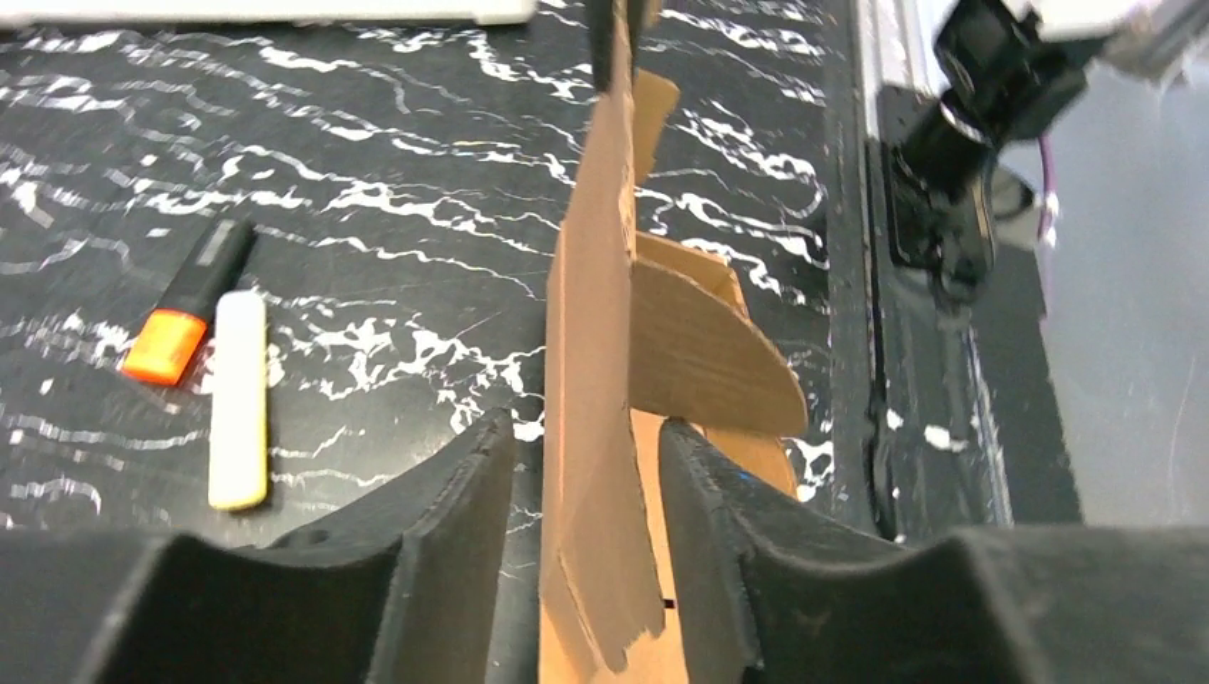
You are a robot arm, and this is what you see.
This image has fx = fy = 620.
- If a hook dragged the orange-capped black marker at (183, 317) horizontally until it lined up with the picture's centre, would it move right or left?
a. right
b. left
- a
- Turning the photo upside down by spinning it 180 degrees, on which side would the orange-capped black marker at (183, 317) appear, left or right?
a. left
b. right
- b
- Poking the yellow marker at (237, 413) so it moves toward the image's vertical centre line: left or right side?
a. right
b. left
- b
